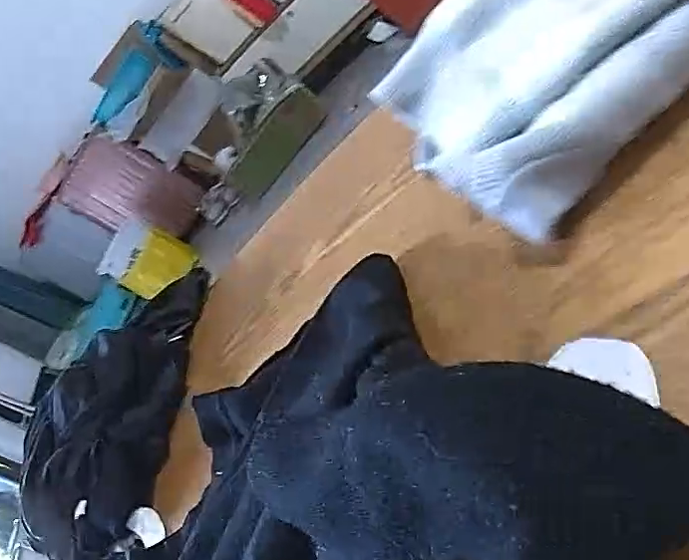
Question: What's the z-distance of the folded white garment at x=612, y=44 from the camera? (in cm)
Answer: Maybe 27.5cm.

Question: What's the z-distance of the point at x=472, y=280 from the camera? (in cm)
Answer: Maybe 31.7cm.

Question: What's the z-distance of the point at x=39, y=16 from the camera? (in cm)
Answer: Maybe 229.3cm.

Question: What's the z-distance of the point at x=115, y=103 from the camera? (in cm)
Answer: Maybe 220.2cm.

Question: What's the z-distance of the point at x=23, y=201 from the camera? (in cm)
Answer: Maybe 271.3cm.

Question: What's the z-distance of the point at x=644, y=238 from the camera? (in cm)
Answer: Maybe 24.3cm.

